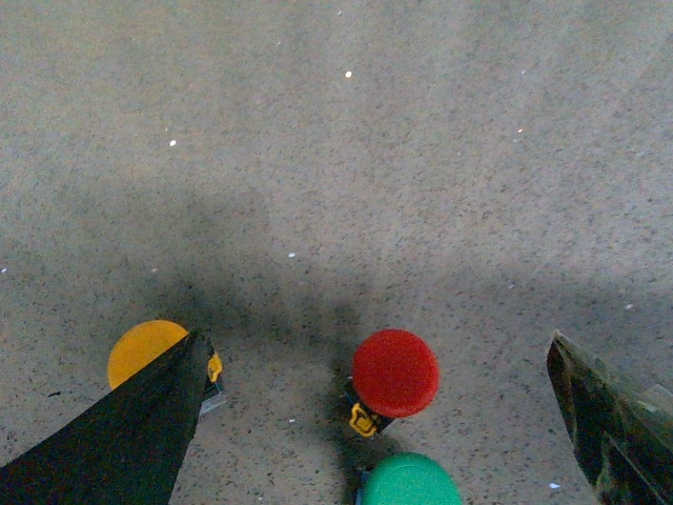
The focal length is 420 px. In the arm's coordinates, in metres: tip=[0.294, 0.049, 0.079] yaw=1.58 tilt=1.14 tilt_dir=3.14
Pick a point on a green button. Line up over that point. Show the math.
Green button: at (410, 483)
Spot straight below the gripper: (336, 458)
Error right in the image ≈ 0.022 m
Error up in the image ≈ -0.020 m
Image right, in the arm's axes = (cos(yaw), sin(yaw)) = (cos(1.58), sin(1.58)) = (-0.009, 1.000)
Image up, in the arm's axes = (-sin(yaw), cos(yaw)) = (-1.000, -0.009)
Move = error right × image right + error up × image up = 0.022 × (-0.009, 1.000) + (-0.020) × (-1.000, -0.009) = (0.020, 0.022) m
Target = tip + move = (0.294, 0.049) + (0.020, 0.022) = (0.314, 0.071) m
Length of the move = √(0.020² + 0.022²) = 0.030 m
Lined up to begin with (within 0.02 m)? 0.030 ≥ 0.02, so no
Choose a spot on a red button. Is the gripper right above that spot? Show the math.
Red button: at (394, 372)
Spot straight below the gripper: (336, 458)
Error right in the image ≈ 0.018 m
Error up in the image ≈ 0.020 m
Image right, in the arm's axes = (cos(yaw), sin(yaw)) = (cos(1.58), sin(1.58)) = (-0.009, 1.000)
Image up, in the arm's axes = (-sin(yaw), cos(yaw)) = (-1.000, -0.009)
Move = error right × image right + error up × image up = 0.018 × (-0.009, 1.000) + 0.020 × (-1.000, -0.009) = (-0.020, 0.018) m
Target = tip + move = (0.294, 0.049) + (-0.020, 0.018) = (0.274, 0.067) m
Length of the move = √((-0.020)² + 0.018²) = 0.027 m
Lined up (within 0.02 m)? 0.027 ≥ 0.02, so no
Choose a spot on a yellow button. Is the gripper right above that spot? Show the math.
Yellow button: at (142, 350)
Spot straight below the gripper: (336, 458)
Error right in the image ≈ -0.090 m
Error up in the image ≈ 0.030 m
Image right, in the arm's axes = (cos(yaw), sin(yaw)) = (cos(1.58), sin(1.58)) = (-0.009, 1.000)
Image up, in the arm's axes = (-sin(yaw), cos(yaw)) = (-1.000, -0.009)
Move = error right × image right + error up × image up = -0.090 × (-0.009, 1.000) + 0.030 × (-1.000, -0.009) = (-0.029, -0.090) m
Target = tip + move = (0.294, 0.049) + (-0.029, -0.090) = (0.265, -0.041) m
Length of the move = √((-0.029)² + (-0.090)²) = 0.095 m
Lined up (within 0.02 m)? 0.095 ≥ 0.02, so no
